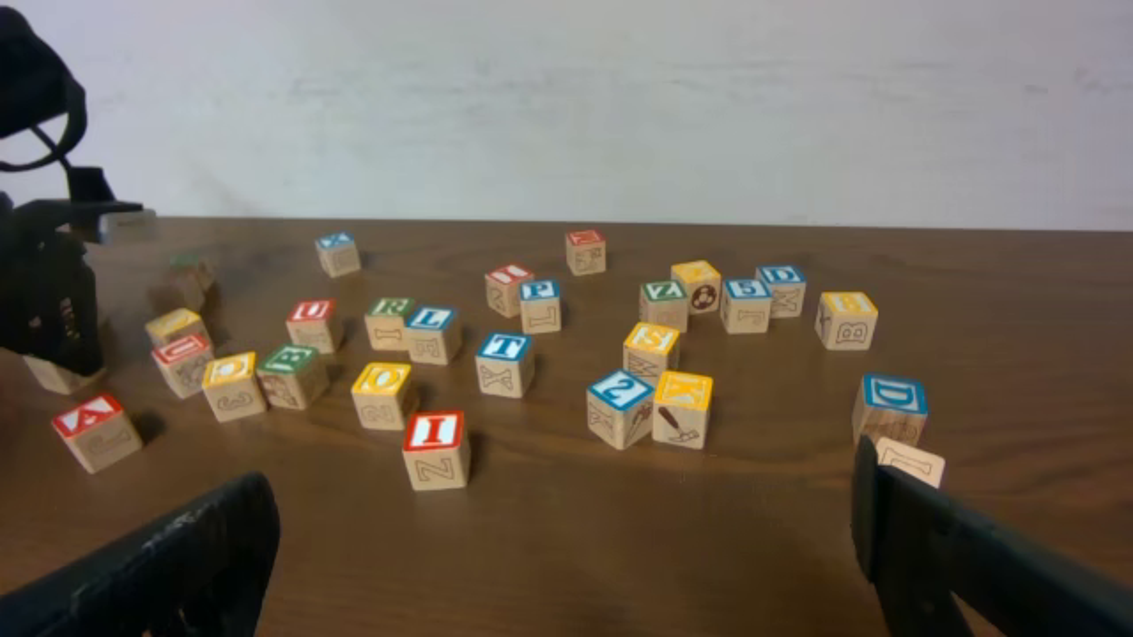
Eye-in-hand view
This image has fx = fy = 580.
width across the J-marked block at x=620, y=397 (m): 0.036
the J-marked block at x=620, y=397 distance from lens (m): 0.323
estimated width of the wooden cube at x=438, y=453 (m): 0.033
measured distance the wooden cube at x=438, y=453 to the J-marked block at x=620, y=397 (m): 0.103
